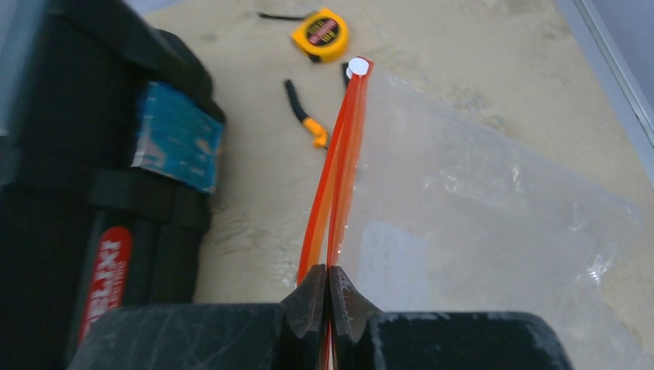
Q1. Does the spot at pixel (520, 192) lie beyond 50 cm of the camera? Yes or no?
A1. No

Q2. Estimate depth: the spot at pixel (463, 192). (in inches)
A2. It's roughly 13.2 in from the lens.

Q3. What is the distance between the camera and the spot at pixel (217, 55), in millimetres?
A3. It's roughly 418 mm from the lens.

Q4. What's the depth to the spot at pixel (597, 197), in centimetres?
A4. The spot at pixel (597, 197) sits about 31.7 cm away.

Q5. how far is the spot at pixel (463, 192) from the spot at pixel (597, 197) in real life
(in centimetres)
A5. About 12.4 cm.

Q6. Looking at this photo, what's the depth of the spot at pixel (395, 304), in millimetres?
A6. That's 319 mm.

